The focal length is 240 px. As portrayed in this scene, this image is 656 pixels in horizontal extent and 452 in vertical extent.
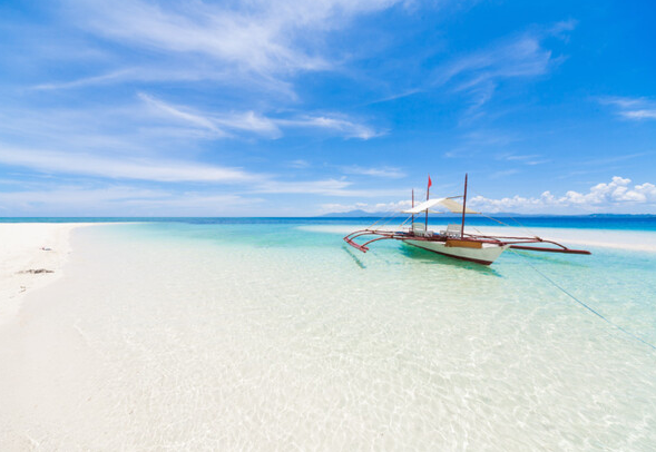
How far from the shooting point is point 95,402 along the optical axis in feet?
10.9

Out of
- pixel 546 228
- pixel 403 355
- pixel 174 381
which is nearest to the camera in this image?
pixel 174 381

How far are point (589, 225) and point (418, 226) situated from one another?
64.9 metres

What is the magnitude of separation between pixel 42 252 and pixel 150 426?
16956 mm

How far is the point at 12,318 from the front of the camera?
17.6 ft

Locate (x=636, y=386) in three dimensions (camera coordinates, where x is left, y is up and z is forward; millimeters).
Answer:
(-5144, -2700, 3981)

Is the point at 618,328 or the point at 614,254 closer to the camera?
the point at 618,328

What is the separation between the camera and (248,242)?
71.1ft

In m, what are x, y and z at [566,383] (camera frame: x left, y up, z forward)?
(-4.00, -2.66, 4.00)

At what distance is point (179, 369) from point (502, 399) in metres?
5.31

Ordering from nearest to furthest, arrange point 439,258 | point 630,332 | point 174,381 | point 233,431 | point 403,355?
1. point 233,431
2. point 174,381
3. point 403,355
4. point 630,332
5. point 439,258

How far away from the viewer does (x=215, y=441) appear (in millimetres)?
2885

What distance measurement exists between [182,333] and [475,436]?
221 inches

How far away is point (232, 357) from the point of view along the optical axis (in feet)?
14.9

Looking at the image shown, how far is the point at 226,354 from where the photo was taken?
15.1ft

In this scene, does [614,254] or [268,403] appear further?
[614,254]

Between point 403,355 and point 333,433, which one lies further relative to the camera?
point 403,355

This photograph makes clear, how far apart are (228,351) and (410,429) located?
345cm

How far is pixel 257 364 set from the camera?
4354 millimetres

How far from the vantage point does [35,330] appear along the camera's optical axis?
5010 mm

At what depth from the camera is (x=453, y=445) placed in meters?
2.95

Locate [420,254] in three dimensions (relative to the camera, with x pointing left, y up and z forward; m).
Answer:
(-5.98, -1.90, 15.41)

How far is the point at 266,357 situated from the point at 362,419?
82.1 inches
